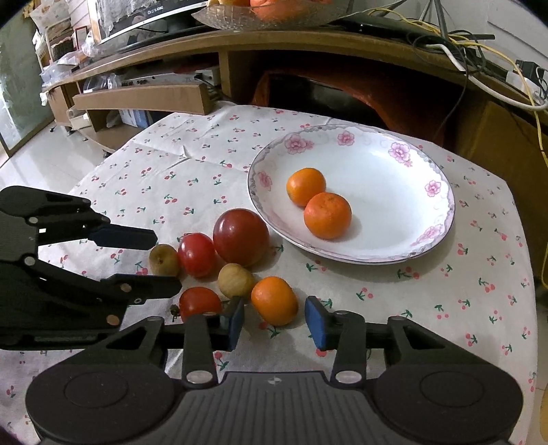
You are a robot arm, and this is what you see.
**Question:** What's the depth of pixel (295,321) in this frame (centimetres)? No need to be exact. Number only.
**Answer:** 16

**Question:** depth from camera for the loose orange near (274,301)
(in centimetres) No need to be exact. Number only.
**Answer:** 15

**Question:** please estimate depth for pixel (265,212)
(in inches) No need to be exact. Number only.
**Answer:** 7

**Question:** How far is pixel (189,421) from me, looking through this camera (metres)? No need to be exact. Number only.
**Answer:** 0.04

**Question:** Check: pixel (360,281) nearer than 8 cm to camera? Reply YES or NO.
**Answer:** NO

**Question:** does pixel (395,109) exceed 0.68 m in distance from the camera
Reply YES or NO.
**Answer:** NO

